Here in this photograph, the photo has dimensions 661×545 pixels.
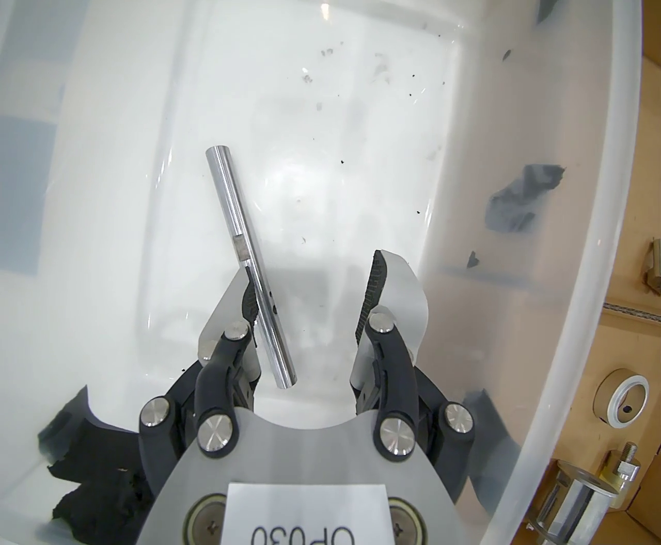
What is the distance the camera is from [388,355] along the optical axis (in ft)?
0.246

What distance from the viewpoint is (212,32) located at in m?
0.143

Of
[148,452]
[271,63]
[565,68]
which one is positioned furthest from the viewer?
[271,63]

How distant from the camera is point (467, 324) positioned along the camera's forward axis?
0.391 ft

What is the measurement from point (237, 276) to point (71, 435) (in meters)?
0.110

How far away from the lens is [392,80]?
14.8cm

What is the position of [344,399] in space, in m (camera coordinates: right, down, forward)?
(0.019, 0.090, 0.170)

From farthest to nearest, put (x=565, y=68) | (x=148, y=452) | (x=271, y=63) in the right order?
(x=271, y=63) > (x=565, y=68) > (x=148, y=452)

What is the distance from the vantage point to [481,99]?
131 mm

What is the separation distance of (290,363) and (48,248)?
169 millimetres

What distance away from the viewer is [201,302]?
15.9cm

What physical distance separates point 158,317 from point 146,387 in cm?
4.8

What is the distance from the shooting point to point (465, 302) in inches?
4.85

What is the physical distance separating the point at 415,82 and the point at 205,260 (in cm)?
17.1

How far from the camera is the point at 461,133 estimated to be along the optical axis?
14.4 centimetres

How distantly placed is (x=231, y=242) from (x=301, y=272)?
47 millimetres

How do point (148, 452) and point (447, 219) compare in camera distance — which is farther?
point (447, 219)

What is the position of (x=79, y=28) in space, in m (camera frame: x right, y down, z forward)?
(-0.144, -0.148, 0.138)

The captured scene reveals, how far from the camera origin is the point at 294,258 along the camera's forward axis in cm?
15.8

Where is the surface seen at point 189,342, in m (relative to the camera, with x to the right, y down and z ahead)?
(-0.081, 0.048, 0.161)

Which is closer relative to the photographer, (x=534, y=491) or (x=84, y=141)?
(x=534, y=491)

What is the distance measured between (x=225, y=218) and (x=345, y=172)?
0.078 metres

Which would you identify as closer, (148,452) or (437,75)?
(148,452)
